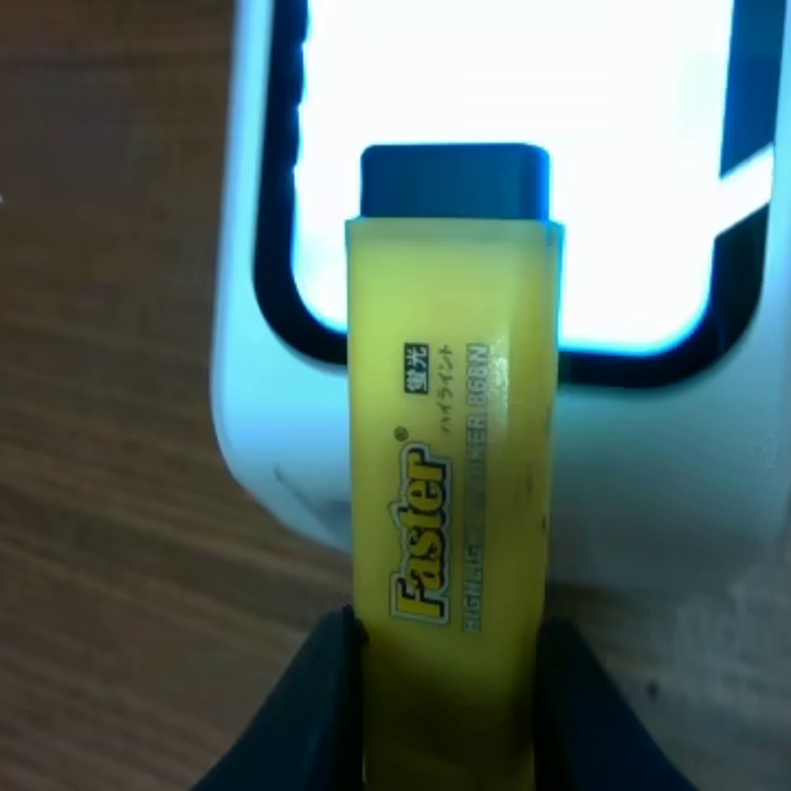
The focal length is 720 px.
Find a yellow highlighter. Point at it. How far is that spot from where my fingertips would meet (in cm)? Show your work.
Where the fingertips would meet: at (458, 653), depth ≈ 9.5 cm
Yellow highlighter: at (453, 234), depth ≈ 7.5 cm
Forward = object depth - fingertip depth = 7.5 - 9.5 = -2.0 cm
Right of the fingertips ≈ 0.0 cm
Down from the fingertips ≈ -5.2 cm
Total distance = √(forward² + right² + down²) = √((-2.0)² + 0.0² + (-5.2)²) = 5.6 cm
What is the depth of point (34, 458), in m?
0.18
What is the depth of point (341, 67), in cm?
10.3
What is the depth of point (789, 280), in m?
0.09
